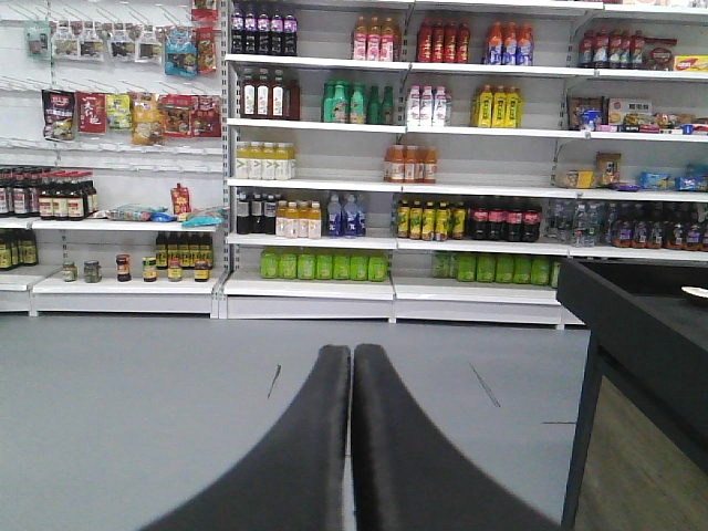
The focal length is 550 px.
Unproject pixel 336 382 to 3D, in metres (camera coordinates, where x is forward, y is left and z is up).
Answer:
(0.096, 0.003, -0.023)

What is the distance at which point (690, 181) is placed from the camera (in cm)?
286.8

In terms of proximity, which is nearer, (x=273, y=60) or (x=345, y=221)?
(x=273, y=60)

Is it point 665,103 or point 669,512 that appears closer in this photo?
point 669,512

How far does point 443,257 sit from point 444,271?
85mm

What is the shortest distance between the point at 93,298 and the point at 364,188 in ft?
4.69

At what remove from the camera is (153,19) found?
9.097 ft

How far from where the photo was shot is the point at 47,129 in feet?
9.24

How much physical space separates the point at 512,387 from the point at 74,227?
6.970 feet

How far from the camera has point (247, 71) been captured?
266.4 cm

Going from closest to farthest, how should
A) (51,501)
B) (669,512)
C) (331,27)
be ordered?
(669,512) → (51,501) → (331,27)

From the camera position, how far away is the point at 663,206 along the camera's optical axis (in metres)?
2.89

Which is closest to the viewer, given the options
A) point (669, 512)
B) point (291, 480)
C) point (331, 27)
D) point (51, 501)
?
point (291, 480)

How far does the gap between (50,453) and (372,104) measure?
2022 mm

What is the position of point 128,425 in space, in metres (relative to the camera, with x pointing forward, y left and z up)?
(1.794, 0.719, -0.571)

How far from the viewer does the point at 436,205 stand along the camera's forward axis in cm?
286.2

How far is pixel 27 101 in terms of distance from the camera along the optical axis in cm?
283.4

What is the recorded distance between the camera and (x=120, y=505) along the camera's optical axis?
1435mm

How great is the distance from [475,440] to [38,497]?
4.165 feet

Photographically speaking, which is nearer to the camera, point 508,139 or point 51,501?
point 51,501

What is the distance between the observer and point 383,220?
3054mm

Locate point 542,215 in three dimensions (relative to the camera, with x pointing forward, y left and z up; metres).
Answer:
(3.041, -1.060, 0.189)

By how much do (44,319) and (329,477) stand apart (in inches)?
117.58
